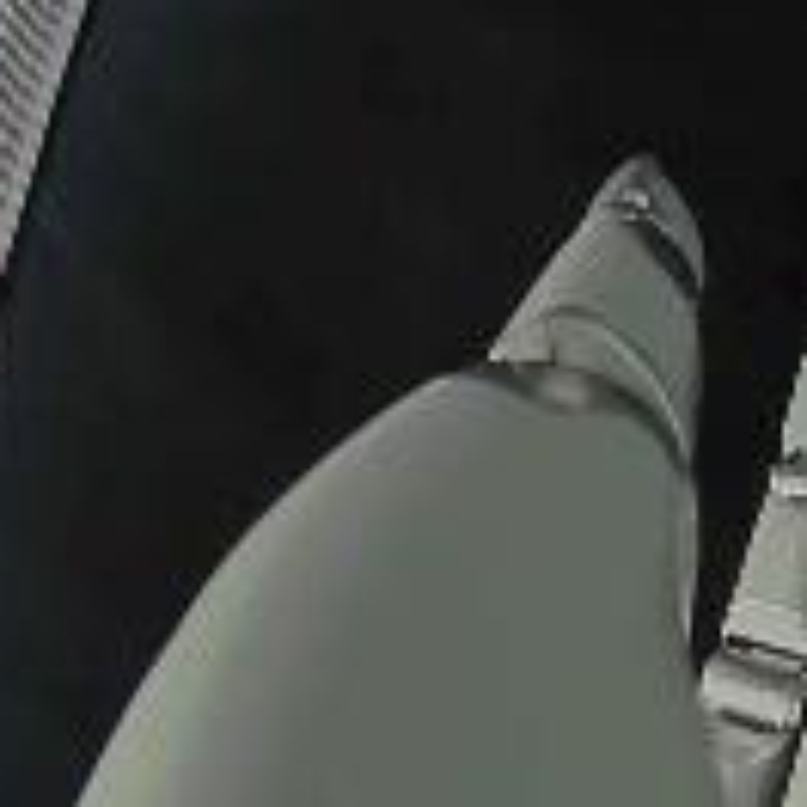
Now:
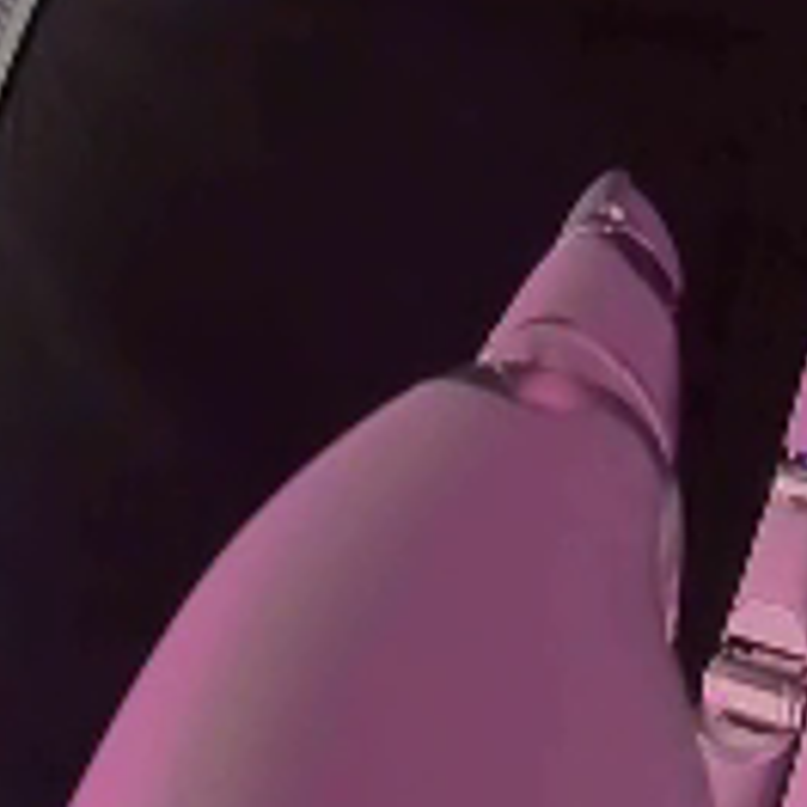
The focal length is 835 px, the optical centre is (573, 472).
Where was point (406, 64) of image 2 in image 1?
[462, 39]
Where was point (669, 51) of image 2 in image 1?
[726, 4]
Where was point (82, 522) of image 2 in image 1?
[164, 521]
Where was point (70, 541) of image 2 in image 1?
[153, 540]
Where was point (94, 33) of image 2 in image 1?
[143, 40]
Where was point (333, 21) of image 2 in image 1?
[384, 4]
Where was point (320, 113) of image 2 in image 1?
[379, 95]
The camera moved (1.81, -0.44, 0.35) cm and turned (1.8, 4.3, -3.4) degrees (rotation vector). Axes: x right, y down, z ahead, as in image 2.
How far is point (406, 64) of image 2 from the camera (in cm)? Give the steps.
In image 1: (462, 39)
Lens distortion: too large to triangulate
Depth ~ 85.1 cm
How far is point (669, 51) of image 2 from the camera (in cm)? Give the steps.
In image 1: (726, 4)
Lens distortion: too large to triangulate
Depth ~ 75.3 cm
